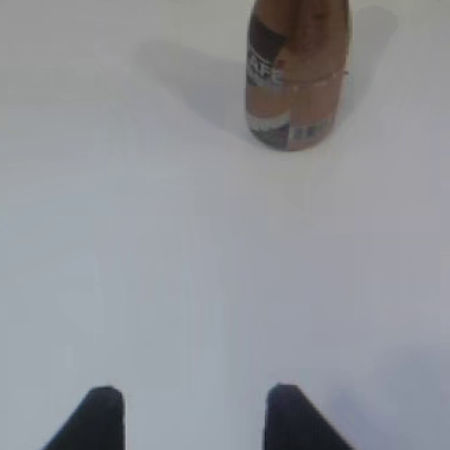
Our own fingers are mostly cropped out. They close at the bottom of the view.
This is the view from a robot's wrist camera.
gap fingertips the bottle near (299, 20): 0.278 meters
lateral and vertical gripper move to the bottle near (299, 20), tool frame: right by 0.056 meters and up by 0.064 meters
